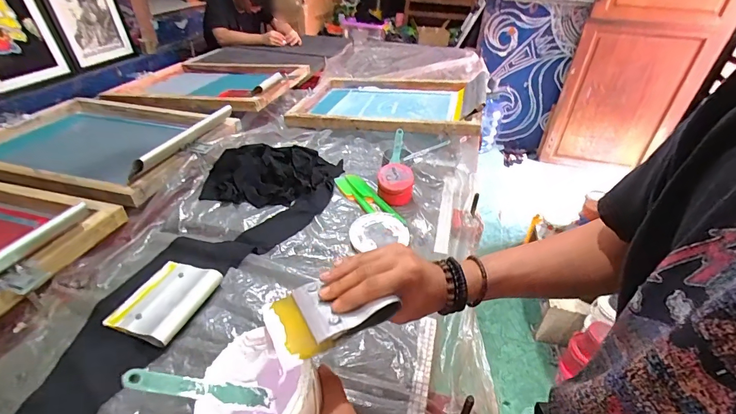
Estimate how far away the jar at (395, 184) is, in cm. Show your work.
Opposite edges: (395, 162), (395, 206)
Actual span ~ 11.2 cm
Apparent span = 206 - 162 = 44 px
Focal length ~ 360 px
Distance from the camera = focal length * actual span / apparent span = 360 * 11.2 / 44 = 91.6 cm
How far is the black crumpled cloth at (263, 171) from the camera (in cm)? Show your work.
Opposite edges: (212, 166), (343, 172)
Actual span ~ 35.0 cm
Apparent span = sqrt((343 - 212)**2 + (172 - 166)**2) = 131 px
Distance from the camera = focal length * actual span / apparent span = 360 * 35.0 / 131 = 96.2 cm
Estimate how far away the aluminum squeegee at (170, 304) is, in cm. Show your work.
Opposite edges: (102, 324), (222, 275)
Actual span ~ 23.2 cm
Apparent span = sqrt((222 - 102)**2 + (324 - 275)**2) = 130 px
Distance from the camera = focal length * actual span / apparent span = 360 * 23.2 / 130 = 64.2 cm
